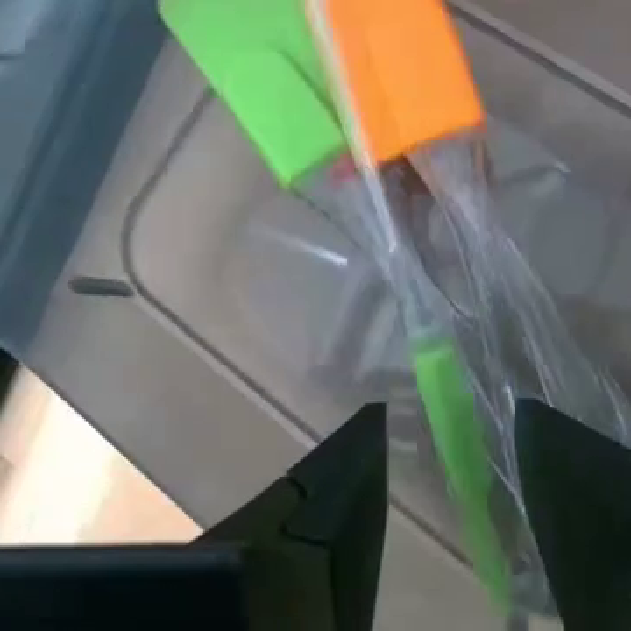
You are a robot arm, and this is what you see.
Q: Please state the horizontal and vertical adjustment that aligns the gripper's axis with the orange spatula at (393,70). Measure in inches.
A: 0.4 inches to the left, then 2.6 inches up
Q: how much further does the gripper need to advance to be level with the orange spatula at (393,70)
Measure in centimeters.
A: roughly 5.6 centimeters
